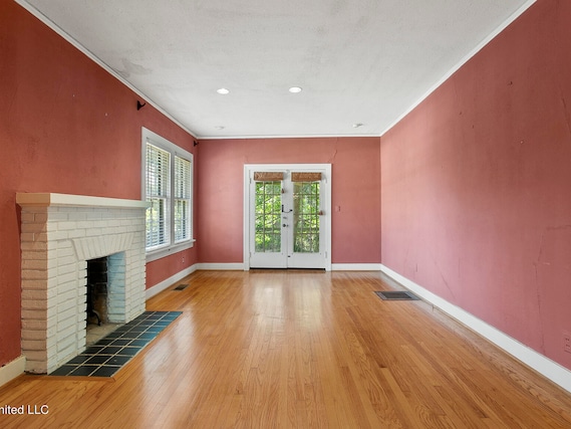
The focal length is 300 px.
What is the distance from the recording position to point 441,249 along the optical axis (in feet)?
11.8

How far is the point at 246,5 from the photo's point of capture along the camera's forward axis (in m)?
2.21

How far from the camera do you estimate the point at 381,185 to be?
5.84 metres

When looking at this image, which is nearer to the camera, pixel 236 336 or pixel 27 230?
pixel 27 230

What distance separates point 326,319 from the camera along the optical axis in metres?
3.25

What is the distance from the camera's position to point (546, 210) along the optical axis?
210cm

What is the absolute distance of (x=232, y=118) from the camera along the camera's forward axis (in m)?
4.83

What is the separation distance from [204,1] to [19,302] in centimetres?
250

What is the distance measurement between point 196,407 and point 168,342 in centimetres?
103

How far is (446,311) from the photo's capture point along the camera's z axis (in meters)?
3.46

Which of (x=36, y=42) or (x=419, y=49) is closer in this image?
(x=36, y=42)

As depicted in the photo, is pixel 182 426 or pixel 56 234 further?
pixel 56 234

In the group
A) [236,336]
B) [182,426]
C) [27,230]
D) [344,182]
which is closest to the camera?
[182,426]

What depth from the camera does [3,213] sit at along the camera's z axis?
199 centimetres

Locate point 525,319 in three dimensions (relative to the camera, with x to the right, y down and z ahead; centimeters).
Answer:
(179, 79, 230)

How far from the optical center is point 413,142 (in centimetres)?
434

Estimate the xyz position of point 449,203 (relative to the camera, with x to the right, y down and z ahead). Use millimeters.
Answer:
(1799, -121, 3376)

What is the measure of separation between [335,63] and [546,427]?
3133mm

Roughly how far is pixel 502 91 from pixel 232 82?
8.67ft

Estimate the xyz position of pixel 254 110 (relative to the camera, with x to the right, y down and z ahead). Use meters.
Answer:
(-0.46, -1.53, 4.45)

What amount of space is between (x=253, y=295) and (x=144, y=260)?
4.97 feet

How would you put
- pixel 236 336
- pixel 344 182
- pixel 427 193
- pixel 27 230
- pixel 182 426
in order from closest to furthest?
pixel 182 426
pixel 27 230
pixel 236 336
pixel 427 193
pixel 344 182

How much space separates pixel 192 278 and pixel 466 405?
14.2 ft
